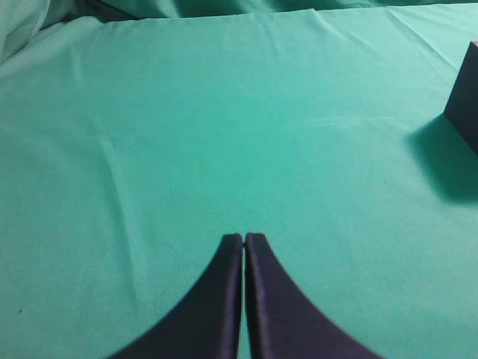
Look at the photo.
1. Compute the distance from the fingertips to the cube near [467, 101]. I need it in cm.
approximately 32.9 centimetres
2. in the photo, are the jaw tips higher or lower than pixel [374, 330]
higher
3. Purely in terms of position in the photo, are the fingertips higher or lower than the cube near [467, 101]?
lower
